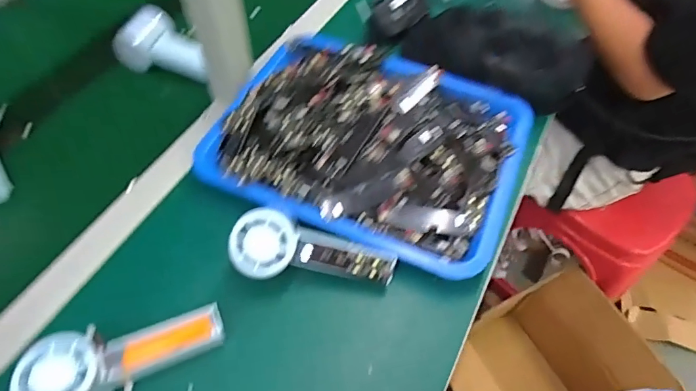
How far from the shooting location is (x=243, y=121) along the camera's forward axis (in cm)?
47.8

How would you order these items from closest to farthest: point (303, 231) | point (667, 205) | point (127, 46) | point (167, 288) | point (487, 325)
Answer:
point (303, 231) < point (167, 288) < point (127, 46) < point (667, 205) < point (487, 325)

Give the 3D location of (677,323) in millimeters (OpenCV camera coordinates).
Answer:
(882, 342, 1184)

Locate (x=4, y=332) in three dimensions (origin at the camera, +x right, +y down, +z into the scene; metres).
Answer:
(-0.312, 0.124, 0.402)

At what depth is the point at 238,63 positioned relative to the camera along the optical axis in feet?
1.67

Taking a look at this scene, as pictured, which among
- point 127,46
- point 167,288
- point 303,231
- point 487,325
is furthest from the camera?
point 487,325

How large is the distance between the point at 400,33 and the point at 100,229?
457 millimetres

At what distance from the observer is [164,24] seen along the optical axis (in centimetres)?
59.6

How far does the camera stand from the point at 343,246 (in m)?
0.42

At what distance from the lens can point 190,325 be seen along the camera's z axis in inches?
16.54

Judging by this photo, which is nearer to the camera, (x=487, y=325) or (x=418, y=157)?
(x=418, y=157)

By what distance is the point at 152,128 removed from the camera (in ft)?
2.25

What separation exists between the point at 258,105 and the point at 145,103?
0.904ft

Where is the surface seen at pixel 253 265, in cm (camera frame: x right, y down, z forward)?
(-8.4, 6.2, 39.3)

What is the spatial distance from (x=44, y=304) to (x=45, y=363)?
0.391ft

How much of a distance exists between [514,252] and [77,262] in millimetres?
1098

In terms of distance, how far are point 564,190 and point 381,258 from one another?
20.48 inches

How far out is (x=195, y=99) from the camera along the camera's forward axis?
0.69m

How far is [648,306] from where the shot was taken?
1.19 m

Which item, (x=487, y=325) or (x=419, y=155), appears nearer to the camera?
(x=419, y=155)

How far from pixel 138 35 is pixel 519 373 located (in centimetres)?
95.9

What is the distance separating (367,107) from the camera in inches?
17.91

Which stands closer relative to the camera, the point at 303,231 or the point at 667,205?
the point at 303,231
